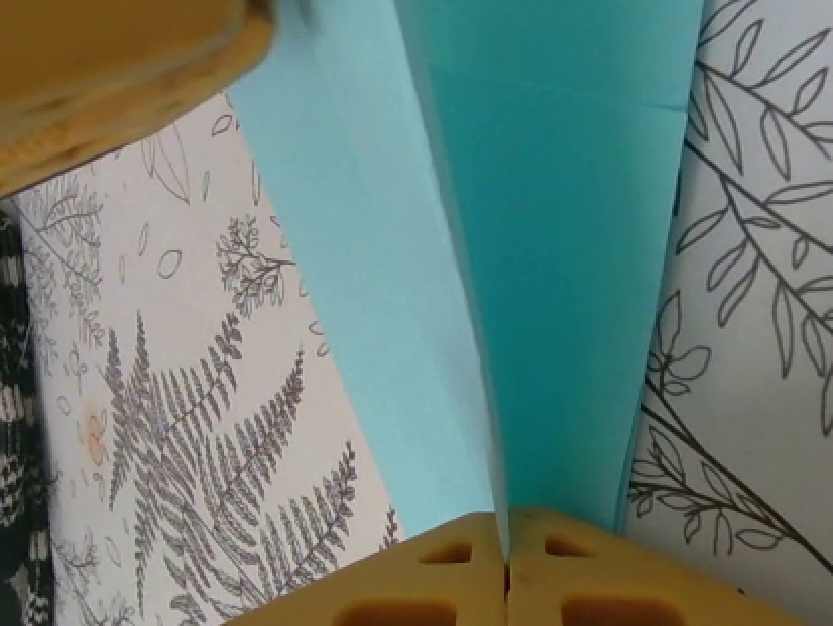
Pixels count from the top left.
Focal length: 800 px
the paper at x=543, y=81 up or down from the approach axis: Up.
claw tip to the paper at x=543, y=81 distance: 5.4 cm.
